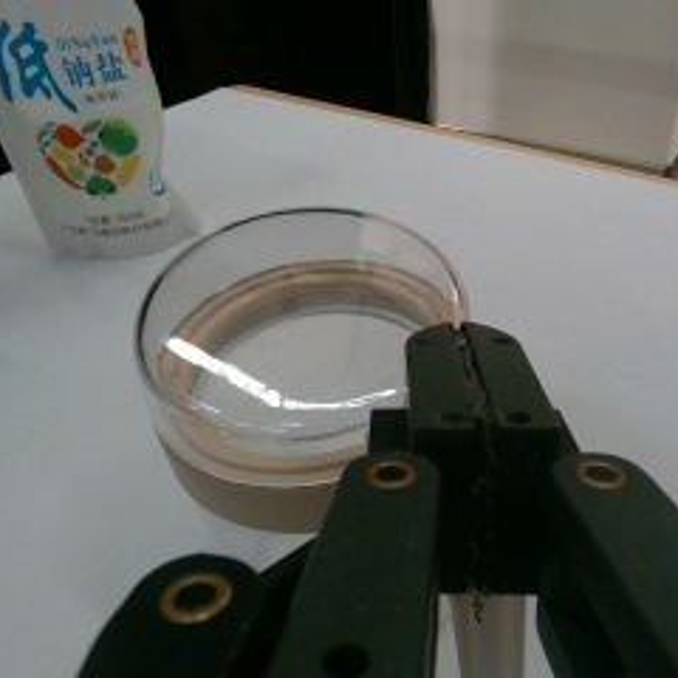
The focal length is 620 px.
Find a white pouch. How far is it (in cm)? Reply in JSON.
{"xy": [55, 57], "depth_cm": 30.1}
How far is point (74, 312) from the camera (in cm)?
33.1
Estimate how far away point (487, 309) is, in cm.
31.0
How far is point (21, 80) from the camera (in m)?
0.31
